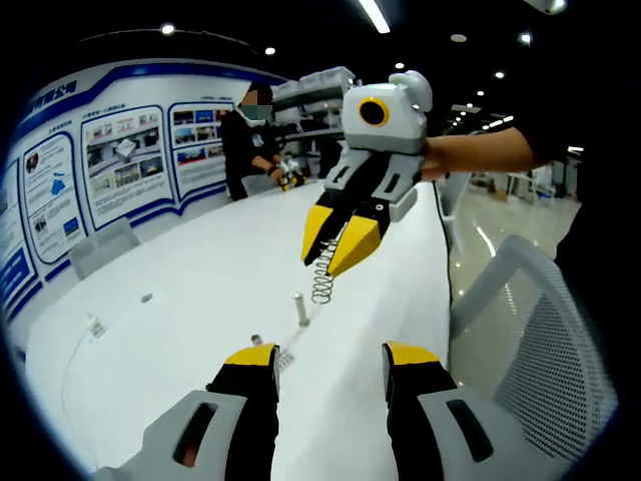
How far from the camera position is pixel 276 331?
30.2 centimetres

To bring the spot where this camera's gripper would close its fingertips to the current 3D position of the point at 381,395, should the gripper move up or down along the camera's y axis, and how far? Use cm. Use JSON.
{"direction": "down", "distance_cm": 11.3}

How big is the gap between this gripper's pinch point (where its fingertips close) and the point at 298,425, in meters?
0.15

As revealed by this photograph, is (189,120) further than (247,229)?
Yes

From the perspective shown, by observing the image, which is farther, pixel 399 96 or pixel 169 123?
pixel 169 123

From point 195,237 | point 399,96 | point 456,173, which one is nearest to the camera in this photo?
point 399,96

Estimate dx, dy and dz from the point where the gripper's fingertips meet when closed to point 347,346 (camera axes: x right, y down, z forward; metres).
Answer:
(0.024, 0.080, 0.153)

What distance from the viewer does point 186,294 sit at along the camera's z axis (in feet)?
1.28

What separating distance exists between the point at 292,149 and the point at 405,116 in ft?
9.44

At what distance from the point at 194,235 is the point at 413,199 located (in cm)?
84.3

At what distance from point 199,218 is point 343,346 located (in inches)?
41.01

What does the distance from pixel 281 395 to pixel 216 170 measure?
2.58 meters

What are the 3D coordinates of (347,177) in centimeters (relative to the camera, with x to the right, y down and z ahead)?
(1.8, -6.0, 18.3)

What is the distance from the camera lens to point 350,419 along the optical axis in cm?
17.0

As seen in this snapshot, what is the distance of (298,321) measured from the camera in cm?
30.9

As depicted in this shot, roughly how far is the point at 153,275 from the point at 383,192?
64.8 cm

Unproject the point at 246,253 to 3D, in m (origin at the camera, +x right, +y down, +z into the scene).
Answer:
(-0.223, 0.021, 0.562)

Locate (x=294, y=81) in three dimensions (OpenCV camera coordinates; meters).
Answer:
(-0.402, -2.048, 2.058)

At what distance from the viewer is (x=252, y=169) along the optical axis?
4.470ft

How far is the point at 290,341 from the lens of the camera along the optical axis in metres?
0.28

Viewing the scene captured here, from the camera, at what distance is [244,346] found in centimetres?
27.3

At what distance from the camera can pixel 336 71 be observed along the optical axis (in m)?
1.79

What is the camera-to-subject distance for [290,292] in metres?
0.39

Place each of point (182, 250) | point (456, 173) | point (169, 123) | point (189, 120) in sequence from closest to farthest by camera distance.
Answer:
1. point (182, 250)
2. point (456, 173)
3. point (169, 123)
4. point (189, 120)

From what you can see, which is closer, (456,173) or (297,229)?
(297,229)

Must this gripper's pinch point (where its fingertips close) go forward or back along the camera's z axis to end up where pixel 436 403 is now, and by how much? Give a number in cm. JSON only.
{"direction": "back", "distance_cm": 6.7}

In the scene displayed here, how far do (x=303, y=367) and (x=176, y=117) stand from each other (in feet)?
8.26
